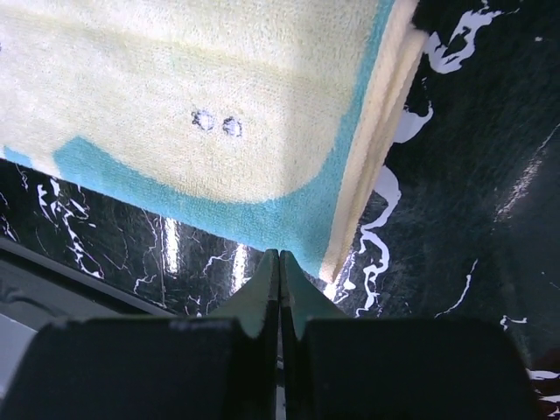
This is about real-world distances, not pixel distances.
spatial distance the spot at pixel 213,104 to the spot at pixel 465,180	4.3 inches
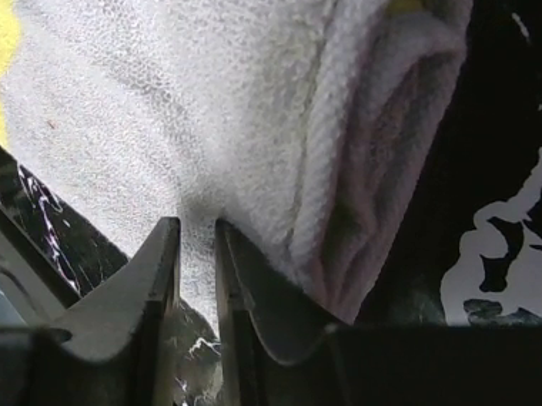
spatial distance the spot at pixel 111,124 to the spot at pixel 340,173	2.9 inches
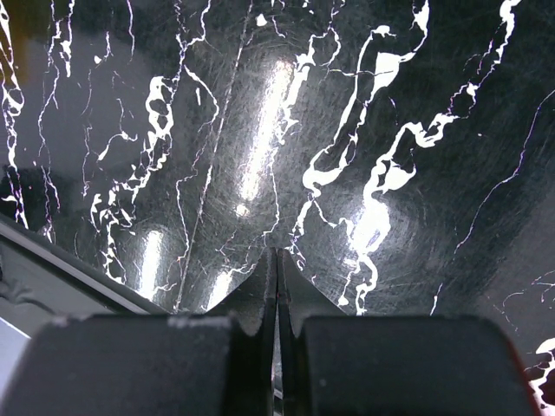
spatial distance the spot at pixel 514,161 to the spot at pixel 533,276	2.7 inches
